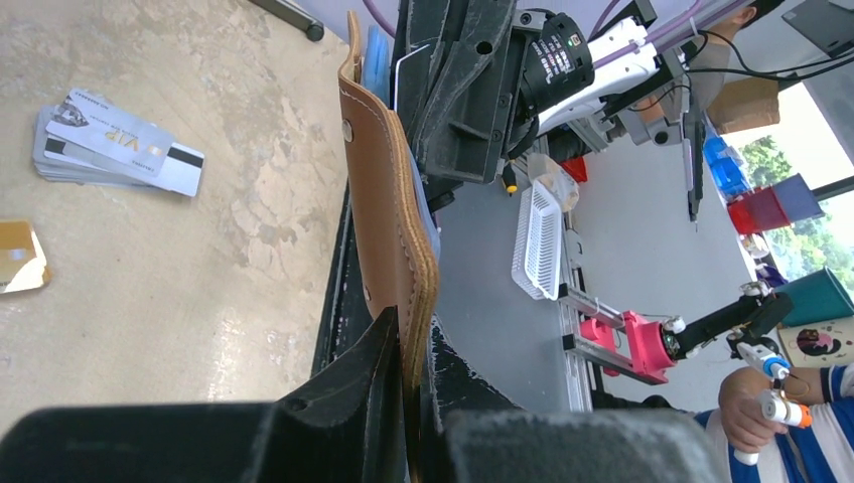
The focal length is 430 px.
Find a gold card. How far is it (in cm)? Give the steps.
Position in the image: (25, 272)
Opposite edges: (26, 221), (26, 289)
Size in the image = 289 - 221 = 68 px
True size ~ 5.3 cm
Distance = focal length * true size / size in the image = 430 * 5.3 / 68 = 33.5 cm
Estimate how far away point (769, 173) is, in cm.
253.0
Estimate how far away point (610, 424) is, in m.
0.033
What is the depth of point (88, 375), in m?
0.334
